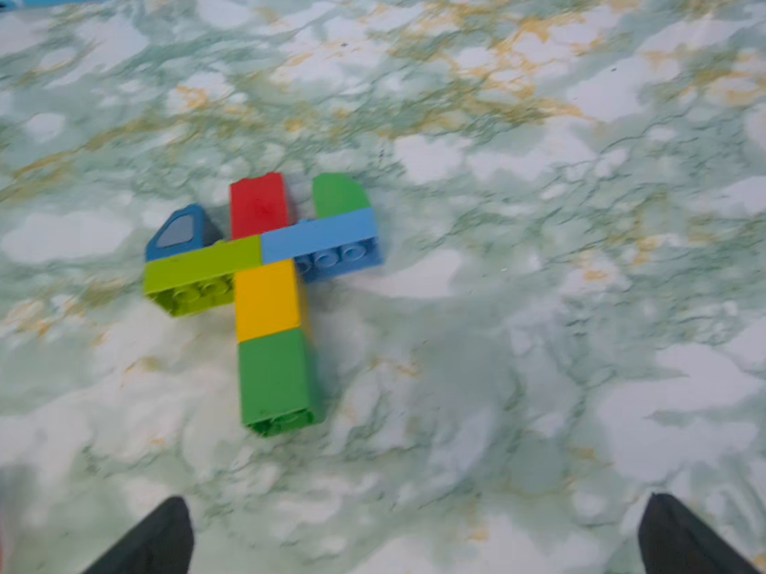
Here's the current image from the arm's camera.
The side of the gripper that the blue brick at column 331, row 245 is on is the left.
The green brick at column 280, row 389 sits 13.2 cm from the gripper's fingertips.
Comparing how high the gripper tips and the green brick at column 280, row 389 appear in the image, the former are lower.
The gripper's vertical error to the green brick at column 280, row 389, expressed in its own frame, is 5.8 cm down.
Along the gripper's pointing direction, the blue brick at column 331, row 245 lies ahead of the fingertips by 16.5 cm.
